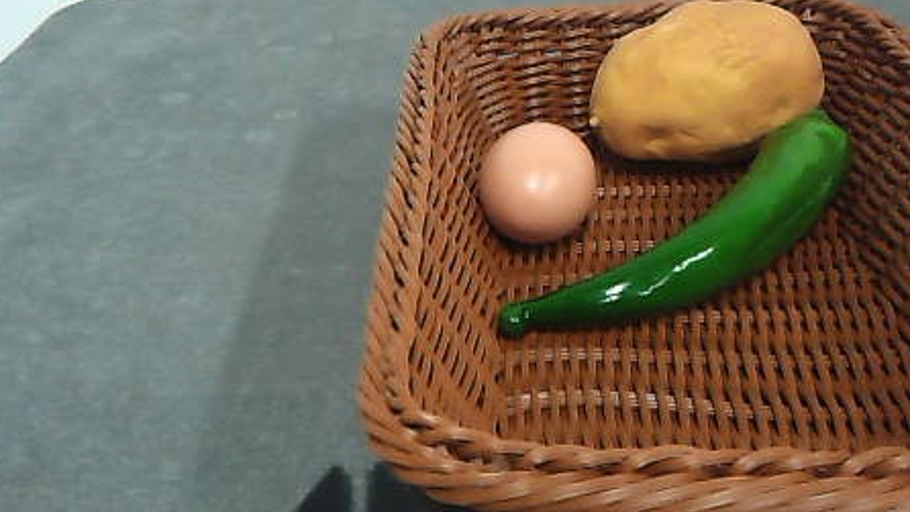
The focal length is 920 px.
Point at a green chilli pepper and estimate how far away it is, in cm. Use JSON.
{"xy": [702, 245], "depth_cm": 30.5}
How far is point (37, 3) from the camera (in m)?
0.73
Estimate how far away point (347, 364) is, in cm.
32.3
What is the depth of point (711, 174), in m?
0.39
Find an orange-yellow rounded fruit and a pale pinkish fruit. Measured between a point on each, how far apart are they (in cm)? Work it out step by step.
Orange-yellow rounded fruit: at (706, 80), depth ≈ 35.2 cm
Pale pinkish fruit: at (539, 180), depth ≈ 33.2 cm
Offset across the image ≈ 7.8 cm
Depth offset = 35.2 - 33.2 = 2.0 cm
Distance = √(offset across the image² + depth offset²) = √(7.8² + 2.0²) = 8.1 cm
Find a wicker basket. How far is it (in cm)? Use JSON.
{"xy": [672, 484], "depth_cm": 19.0}
